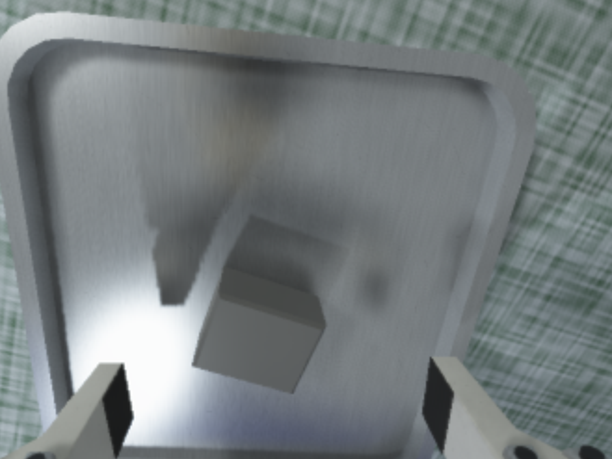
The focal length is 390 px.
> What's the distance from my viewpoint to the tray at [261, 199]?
142 millimeters
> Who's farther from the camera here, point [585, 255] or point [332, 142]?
Point [585, 255]
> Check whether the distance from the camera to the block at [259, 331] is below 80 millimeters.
No
